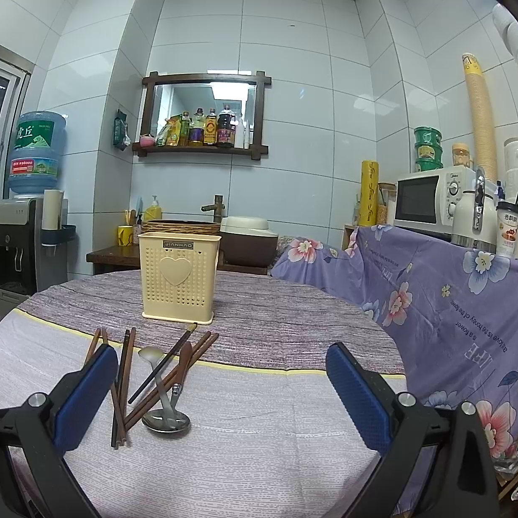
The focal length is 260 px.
(1) Does the width of the cream perforated utensil holder near (179, 277) exceed 200 millimetres? Write 1 for yes and 0 for no.
Solution: 0
(2) If I'm looking through this camera, how far away is the cream perforated utensil holder near (179, 277) in mm? Write numbers in words.
Solution: four hundred forty-one millimetres
(3) Calculate the distance from the round table near (262, 453) to the cream perforated utensil holder near (179, 277). Answer in mm. Write numbers in words.
Solution: three hundred sixteen millimetres
(4) For the microwave near (430, 202) and the round table near (262, 453), which is farther from the camera?
Solution: the microwave
